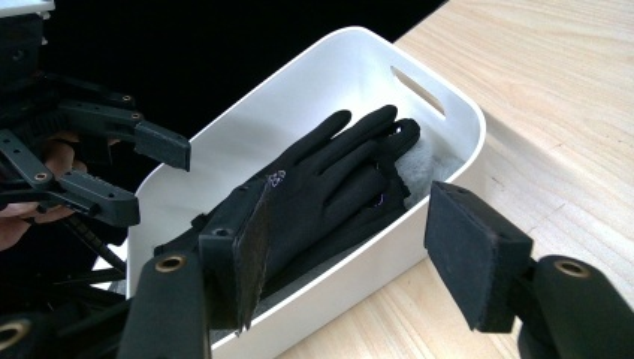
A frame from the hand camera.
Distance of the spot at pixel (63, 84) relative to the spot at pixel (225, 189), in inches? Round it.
Looks like 7 inches.

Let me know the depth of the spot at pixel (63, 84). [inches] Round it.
Maybe 9 inches.

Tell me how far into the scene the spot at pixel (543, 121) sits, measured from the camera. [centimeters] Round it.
It's about 27 centimeters away.

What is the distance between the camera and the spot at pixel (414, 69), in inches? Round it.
About 9 inches from the camera.

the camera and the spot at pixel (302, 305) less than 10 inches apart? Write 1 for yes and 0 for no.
1

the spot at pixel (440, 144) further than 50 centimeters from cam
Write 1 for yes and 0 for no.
0

